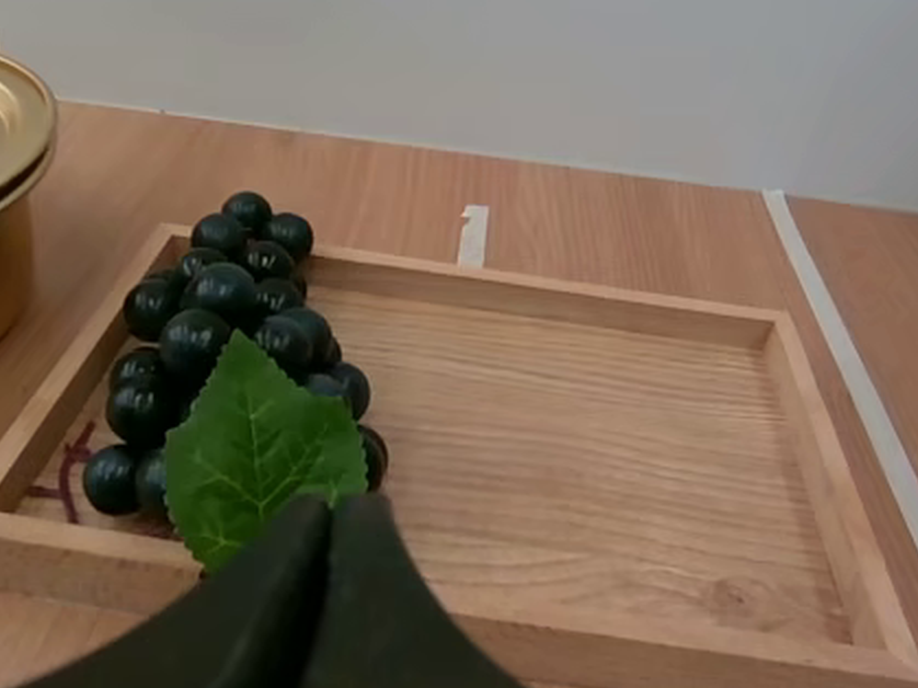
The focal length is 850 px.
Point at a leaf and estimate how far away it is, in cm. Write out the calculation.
Pixel: (261, 443)
Opposite edges: (168, 480), (325, 398)
Apparent size = √((325 − 168)² + (480 − 398)²) = 177 px
True size ≈ 4.5 cm
Depth = focal length × true size / apparent size = 850 × 4.5 / 177 = 21.6 cm
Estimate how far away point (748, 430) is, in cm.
30.8
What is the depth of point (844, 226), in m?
0.455
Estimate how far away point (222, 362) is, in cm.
22.2
